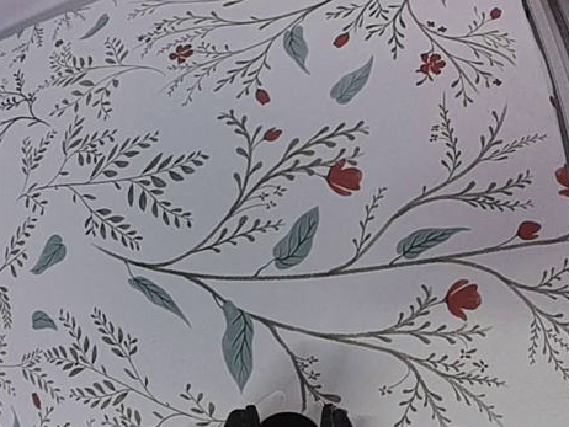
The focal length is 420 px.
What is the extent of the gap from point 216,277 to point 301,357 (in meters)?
0.05

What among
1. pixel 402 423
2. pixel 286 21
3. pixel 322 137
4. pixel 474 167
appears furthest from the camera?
pixel 286 21

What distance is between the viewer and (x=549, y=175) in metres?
0.16

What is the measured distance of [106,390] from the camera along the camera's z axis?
0.19m

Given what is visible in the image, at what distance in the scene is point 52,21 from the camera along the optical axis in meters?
0.29

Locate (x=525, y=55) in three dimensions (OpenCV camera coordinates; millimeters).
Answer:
(123, -80, 180)

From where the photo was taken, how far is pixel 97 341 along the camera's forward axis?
19.8 centimetres

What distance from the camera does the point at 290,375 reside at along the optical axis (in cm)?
17.0

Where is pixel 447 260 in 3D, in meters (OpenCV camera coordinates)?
(0.068, 0.020, 0.166)

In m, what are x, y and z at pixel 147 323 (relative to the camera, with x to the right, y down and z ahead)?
(-0.067, 0.054, 0.194)

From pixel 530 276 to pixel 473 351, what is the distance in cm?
4.0

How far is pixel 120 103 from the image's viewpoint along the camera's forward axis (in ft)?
0.78

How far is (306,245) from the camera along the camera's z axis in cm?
18.4

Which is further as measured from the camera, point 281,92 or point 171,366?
point 281,92

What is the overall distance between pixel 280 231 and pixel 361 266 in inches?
1.56

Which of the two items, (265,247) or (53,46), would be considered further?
(53,46)

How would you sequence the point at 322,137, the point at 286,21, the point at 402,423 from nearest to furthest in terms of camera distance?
the point at 402,423 → the point at 322,137 → the point at 286,21

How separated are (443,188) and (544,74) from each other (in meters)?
0.09

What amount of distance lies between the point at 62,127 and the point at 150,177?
0.09 m

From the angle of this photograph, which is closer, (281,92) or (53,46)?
(281,92)

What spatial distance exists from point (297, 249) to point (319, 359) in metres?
0.05

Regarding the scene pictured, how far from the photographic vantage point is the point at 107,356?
0.19m

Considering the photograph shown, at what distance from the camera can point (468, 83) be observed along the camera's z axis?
18.4 cm
